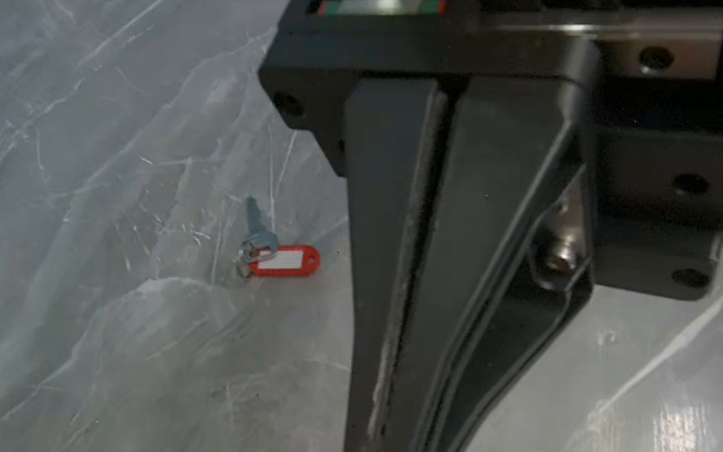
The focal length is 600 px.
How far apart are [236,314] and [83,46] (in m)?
0.298

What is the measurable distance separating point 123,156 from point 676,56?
43.9cm

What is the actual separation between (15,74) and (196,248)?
0.837 ft

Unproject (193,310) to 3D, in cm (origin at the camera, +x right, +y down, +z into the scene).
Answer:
(-11.1, 5.4, 39.9)

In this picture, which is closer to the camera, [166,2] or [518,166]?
[518,166]

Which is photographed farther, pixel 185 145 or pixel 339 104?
pixel 185 145

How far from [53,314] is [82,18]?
0.920 feet

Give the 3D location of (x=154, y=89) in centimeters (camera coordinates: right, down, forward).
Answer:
(-16.8, -10.0, 51.2)

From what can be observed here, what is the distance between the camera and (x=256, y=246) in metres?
0.415

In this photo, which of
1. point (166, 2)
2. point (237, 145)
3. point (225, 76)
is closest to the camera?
point (237, 145)

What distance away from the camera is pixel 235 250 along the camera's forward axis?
420mm

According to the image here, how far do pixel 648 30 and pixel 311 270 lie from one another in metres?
0.309

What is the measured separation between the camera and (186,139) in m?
0.480

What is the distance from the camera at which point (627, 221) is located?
13.9 cm

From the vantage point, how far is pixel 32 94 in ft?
1.729

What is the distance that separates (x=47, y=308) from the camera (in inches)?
16.27

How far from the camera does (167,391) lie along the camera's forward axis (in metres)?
0.371

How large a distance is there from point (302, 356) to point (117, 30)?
0.346 meters

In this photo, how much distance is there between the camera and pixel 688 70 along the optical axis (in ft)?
0.367

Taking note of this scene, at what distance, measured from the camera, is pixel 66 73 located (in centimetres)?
53.6

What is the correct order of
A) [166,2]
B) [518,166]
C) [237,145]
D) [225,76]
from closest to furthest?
[518,166]
[237,145]
[225,76]
[166,2]

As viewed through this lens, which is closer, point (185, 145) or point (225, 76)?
point (185, 145)

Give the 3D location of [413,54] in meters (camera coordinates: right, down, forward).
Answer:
(0.010, -0.030, 0.120)
